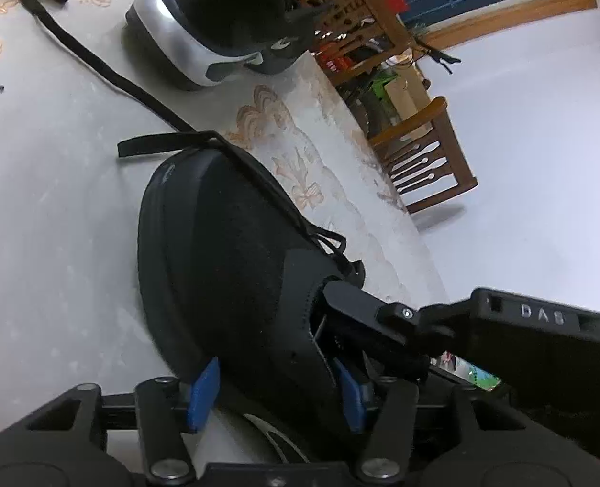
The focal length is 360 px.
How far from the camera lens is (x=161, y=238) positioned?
13.2cm

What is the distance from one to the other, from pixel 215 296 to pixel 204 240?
2.3 cm

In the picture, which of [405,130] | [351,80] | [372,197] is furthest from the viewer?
[351,80]

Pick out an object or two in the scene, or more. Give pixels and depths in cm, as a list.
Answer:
- black shoe (219, 263): 14.1 cm
- table (4, 215): 11.1 cm

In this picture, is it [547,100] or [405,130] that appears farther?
[547,100]

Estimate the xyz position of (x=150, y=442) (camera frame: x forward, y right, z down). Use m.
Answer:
(0.059, -0.030, 0.040)

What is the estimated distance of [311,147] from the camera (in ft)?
1.33

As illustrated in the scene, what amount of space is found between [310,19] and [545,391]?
0.954 ft

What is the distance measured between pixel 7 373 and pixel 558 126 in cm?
189.4

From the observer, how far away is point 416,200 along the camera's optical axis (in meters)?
1.34

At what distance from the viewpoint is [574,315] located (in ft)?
0.37

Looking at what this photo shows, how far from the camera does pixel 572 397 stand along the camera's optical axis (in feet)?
0.36

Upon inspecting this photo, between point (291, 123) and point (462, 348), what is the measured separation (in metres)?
0.31

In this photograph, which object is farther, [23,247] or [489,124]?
[489,124]

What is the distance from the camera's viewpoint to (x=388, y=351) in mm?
150

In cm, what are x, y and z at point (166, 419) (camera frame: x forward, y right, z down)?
(7.1, -3.1, 4.0)

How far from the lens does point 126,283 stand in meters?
0.16

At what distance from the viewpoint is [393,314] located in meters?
0.15
